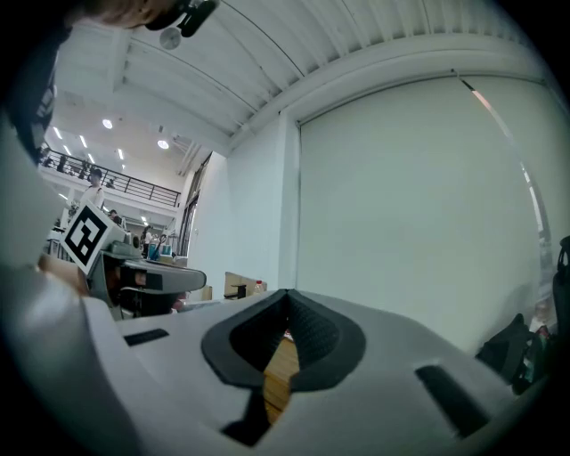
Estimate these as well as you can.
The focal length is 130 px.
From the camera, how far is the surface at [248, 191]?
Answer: Its depth is about 1.30 meters.
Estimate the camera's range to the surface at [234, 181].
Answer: Estimated at 1.58 meters.
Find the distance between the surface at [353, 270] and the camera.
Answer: About 0.70 meters from the camera.
